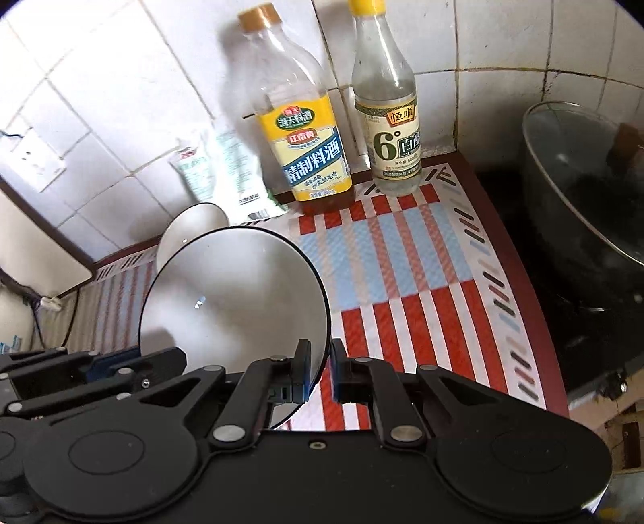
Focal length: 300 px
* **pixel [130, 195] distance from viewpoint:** 37.9 cm
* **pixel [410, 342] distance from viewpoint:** 27.9 cm
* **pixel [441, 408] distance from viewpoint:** 6.7 cm
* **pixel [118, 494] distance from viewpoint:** 3.2 cm
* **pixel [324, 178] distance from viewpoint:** 32.5 cm
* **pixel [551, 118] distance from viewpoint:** 23.3 cm
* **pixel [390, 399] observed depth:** 7.0 cm
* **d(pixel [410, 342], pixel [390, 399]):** 22.3 cm
